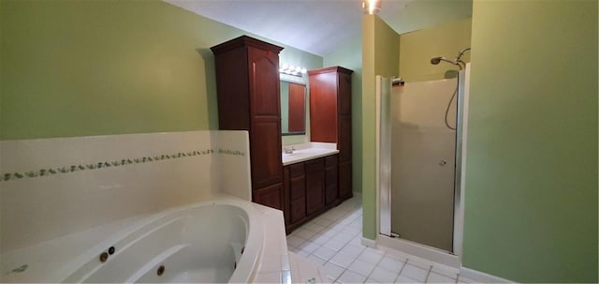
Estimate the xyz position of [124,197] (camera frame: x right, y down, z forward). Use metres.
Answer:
(-1.38, 0.44, 1.83)

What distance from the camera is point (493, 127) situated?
168cm

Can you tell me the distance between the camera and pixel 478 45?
5.56 feet

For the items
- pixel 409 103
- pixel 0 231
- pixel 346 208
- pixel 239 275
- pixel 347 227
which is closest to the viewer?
pixel 239 275

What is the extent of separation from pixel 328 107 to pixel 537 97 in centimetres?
225

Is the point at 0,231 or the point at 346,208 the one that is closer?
the point at 0,231

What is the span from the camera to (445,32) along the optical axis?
2.63 meters

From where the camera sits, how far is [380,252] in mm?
2211

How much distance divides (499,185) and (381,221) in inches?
39.8

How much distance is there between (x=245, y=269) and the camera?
1.14m

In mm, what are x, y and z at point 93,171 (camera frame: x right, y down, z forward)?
(-1497, 210, 1673)

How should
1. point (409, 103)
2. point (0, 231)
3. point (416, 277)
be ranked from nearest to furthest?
point (0, 231), point (416, 277), point (409, 103)

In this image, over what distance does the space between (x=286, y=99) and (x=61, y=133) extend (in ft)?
7.56

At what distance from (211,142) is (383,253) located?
2036mm

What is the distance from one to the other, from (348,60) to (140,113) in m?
2.91

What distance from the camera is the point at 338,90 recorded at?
3357mm

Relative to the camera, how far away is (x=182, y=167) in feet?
7.22

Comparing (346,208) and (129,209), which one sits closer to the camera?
(129,209)

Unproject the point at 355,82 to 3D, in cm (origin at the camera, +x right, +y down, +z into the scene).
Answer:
(88, -93, 363)

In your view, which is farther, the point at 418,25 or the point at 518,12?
the point at 418,25

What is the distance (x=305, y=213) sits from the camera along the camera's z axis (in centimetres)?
283

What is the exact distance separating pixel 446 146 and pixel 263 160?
168 cm

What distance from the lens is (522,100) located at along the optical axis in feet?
5.16
